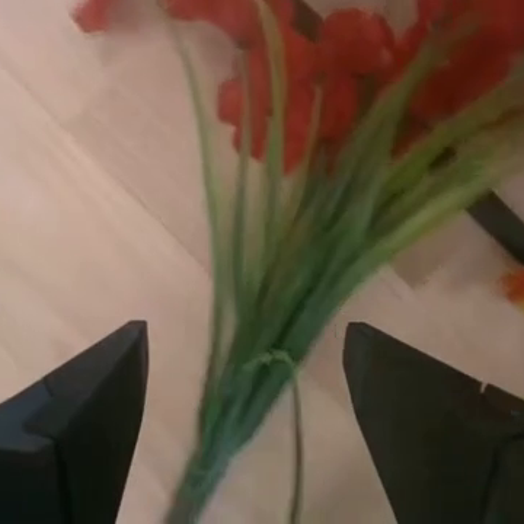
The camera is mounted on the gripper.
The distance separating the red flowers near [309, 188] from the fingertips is 7.1 cm.
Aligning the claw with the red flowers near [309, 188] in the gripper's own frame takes 2.4 cm right and 2.2 cm up.
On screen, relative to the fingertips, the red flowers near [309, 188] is higher.
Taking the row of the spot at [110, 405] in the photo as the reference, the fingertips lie above it.
